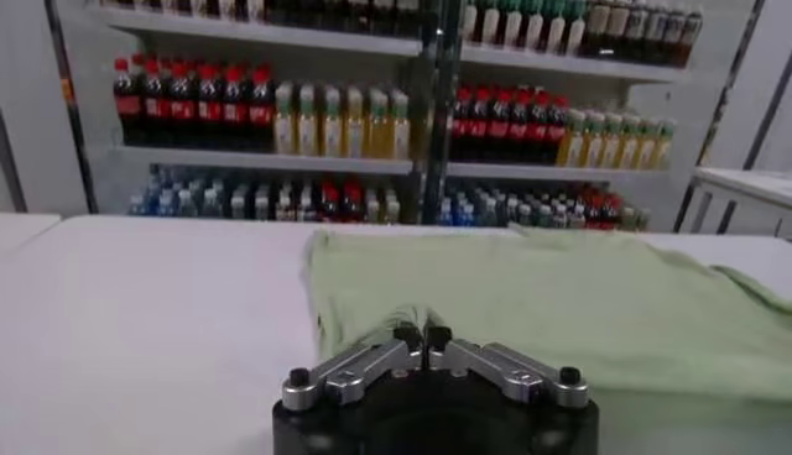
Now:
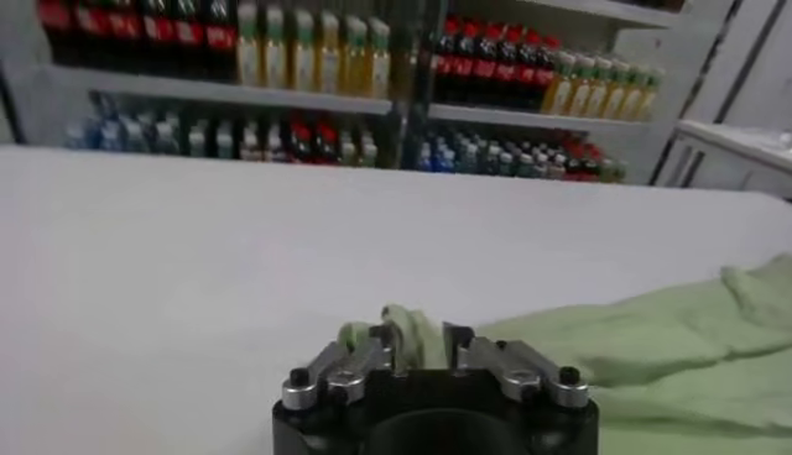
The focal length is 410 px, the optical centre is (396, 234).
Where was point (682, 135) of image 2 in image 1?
[700, 181]
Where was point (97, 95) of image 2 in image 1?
[156, 168]
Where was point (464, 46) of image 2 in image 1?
[478, 110]
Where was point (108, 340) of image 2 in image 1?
[161, 362]
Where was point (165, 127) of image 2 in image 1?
[211, 193]
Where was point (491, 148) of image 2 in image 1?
[510, 201]
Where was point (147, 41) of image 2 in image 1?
[200, 121]
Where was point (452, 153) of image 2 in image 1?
[472, 207]
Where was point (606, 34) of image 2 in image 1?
[617, 90]
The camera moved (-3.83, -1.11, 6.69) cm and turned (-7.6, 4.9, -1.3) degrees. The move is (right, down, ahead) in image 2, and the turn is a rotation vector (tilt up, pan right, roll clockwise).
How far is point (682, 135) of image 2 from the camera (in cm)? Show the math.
Match in image 1: (700, 181)
Lens distortion: small
Corrected for the turn = (700, 181) rotated by (7.6, -4.9, 1.3) degrees = (657, 136)
Shift in x = 657 − 682 = -25 px
Pixels from centre = 657 − 396 = 261 px
Depth = (focal length × move right − pixels from centre × move ahead) ÷ shift = (410 × (-3.83) − 261 × 6.69) ÷ (-25) = (-1570.3 − 1746.09) ÷ (-25) = -3316.39 ÷ (-25) = 132.7 cm
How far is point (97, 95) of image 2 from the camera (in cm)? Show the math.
Match in image 1: (156, 168)
Lens distortion: small
Corrected for the turn = (156, 168) rotated by (7.6, -4.9, 1.3) degrees = (100, 99)
Shift in y = 99 − 95 = 4 px, too small to triangulate
Depth ≈ 124.9 cm
